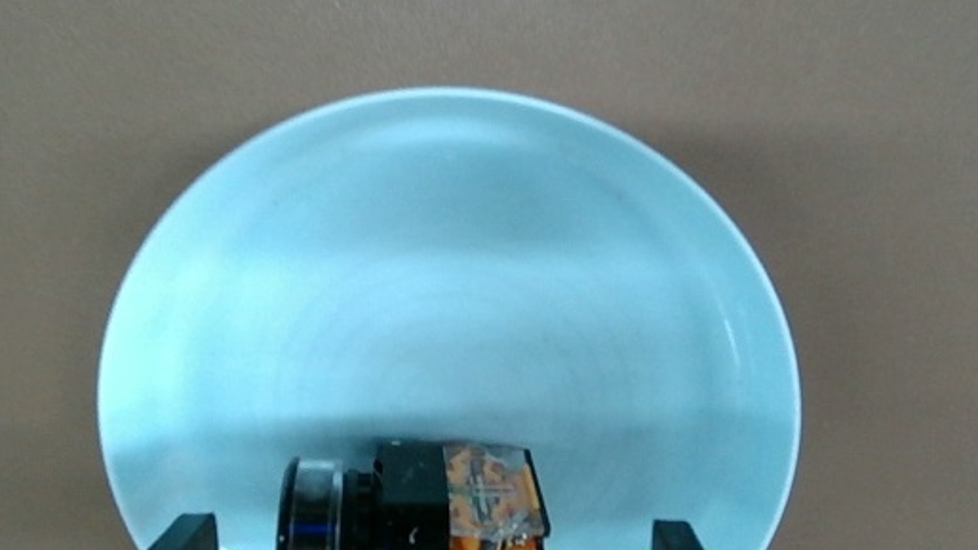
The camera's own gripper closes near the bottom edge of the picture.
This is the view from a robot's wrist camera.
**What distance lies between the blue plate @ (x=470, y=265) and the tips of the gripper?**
The fingertips are 7.1 cm from the blue plate @ (x=470, y=265).

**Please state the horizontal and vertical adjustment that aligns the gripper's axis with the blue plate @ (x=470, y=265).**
The sideways and vertical offset from the gripper's axis to the blue plate @ (x=470, y=265) is 0.6 cm right and 5.6 cm up.

